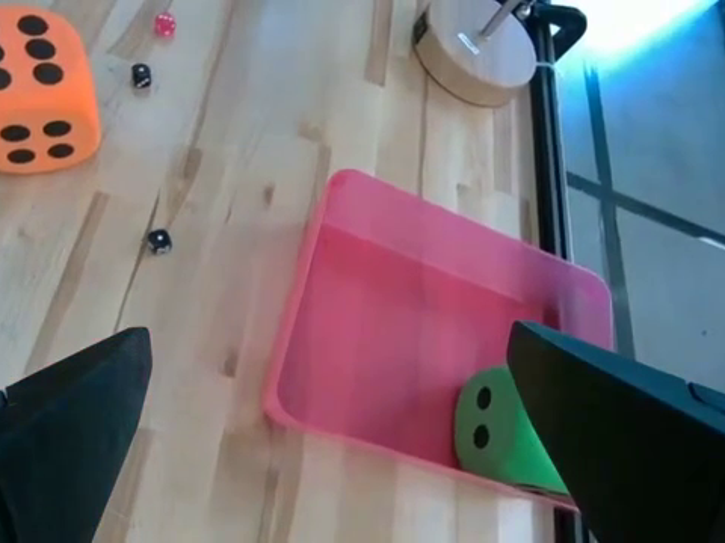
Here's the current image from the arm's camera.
Q: With pixel x increasing to the right, is the green die seen at 500,451's x-coordinate minus the image centre's x positive or negative?
A: positive
Q: If this photo were printed on thin paper, held up to a light and viewed from the back, on which side would the green die seen at 500,451 be: left or right?
A: left
